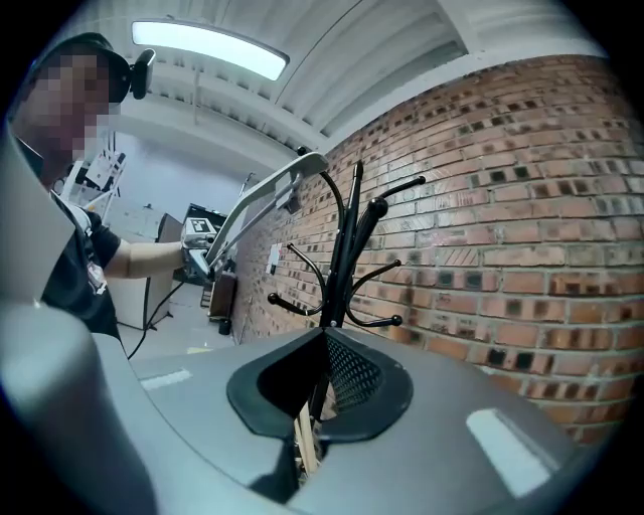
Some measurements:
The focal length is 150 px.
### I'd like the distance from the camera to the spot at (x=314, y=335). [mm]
95

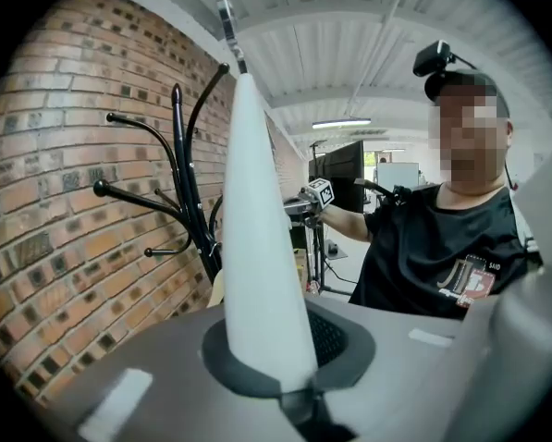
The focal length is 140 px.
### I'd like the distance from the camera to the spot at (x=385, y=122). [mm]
2706

